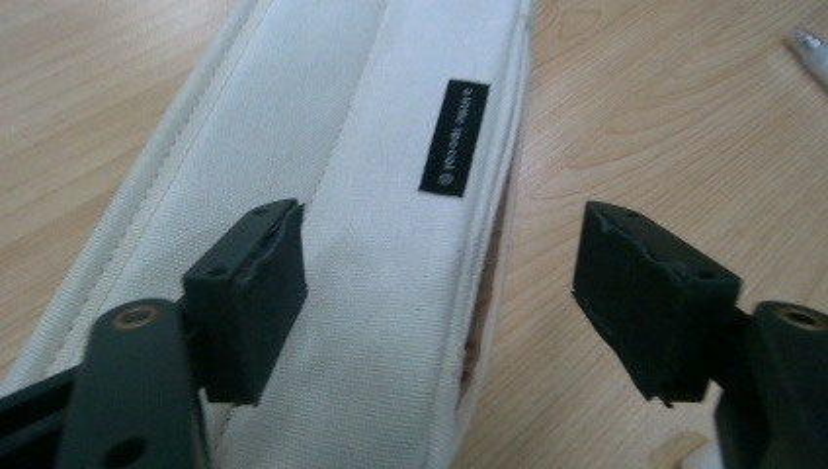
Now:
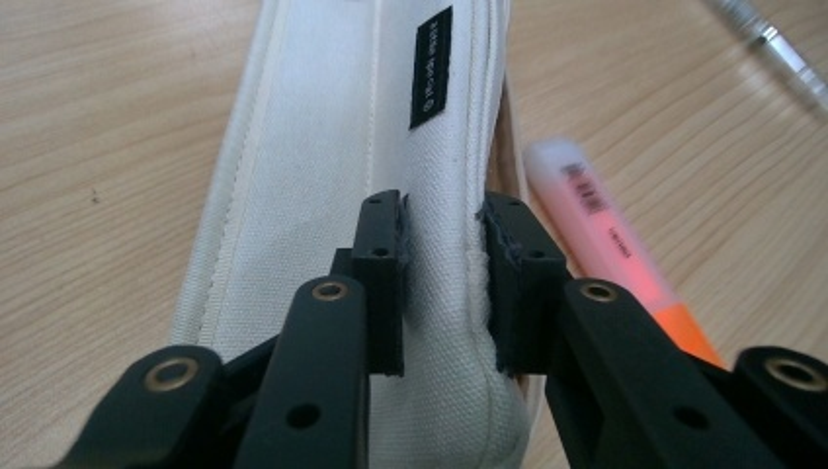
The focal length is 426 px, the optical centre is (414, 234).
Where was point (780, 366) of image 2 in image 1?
on the gripper
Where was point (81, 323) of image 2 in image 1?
out of view
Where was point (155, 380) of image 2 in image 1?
on the gripper
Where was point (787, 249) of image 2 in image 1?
out of view
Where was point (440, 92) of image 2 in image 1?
moved
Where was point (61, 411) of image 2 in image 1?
out of view
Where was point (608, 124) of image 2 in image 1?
hidden
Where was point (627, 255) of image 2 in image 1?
out of view
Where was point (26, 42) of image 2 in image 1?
out of view
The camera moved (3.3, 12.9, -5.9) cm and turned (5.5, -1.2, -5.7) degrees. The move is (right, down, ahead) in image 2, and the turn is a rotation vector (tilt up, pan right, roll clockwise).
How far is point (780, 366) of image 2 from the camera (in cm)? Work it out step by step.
In image 1: it moves with the camera, so can't triangulate
Estimated depth ≈ 6.0 cm
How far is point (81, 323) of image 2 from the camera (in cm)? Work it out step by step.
In image 1: out of view, so can't triangulate
Estimated depth ≈ 13.6 cm
